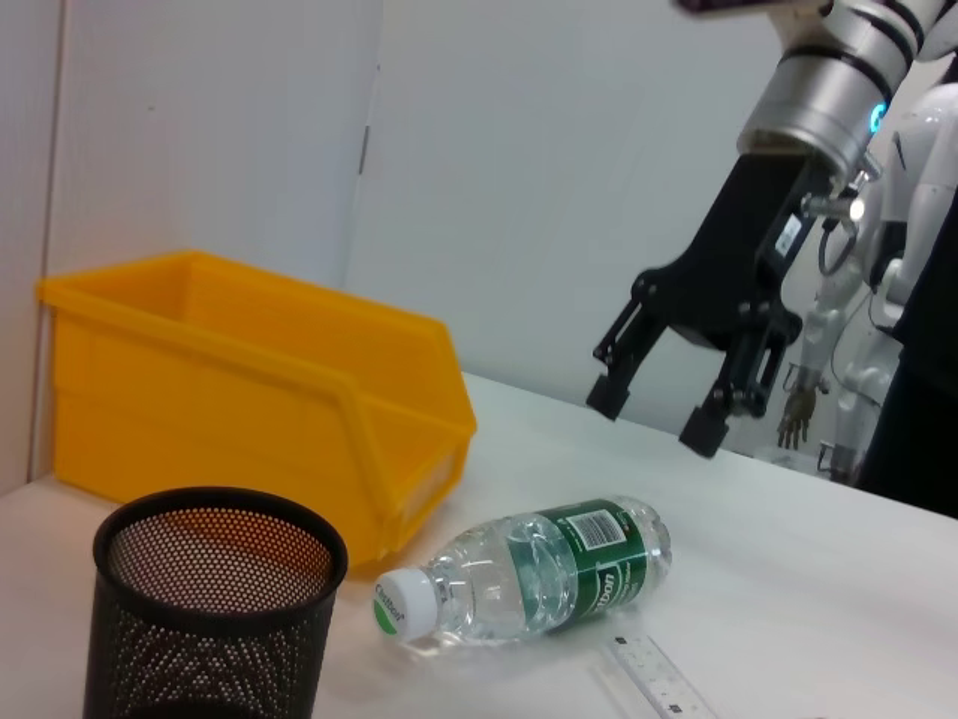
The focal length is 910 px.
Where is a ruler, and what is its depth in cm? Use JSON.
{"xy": [656, 677], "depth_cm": 46.0}
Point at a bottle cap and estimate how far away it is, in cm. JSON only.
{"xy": [404, 595], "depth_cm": 41.0}
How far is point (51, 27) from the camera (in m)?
0.439
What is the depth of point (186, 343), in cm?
45.6
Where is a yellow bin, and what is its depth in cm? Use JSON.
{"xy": [207, 370], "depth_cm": 45.9}
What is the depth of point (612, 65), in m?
0.773
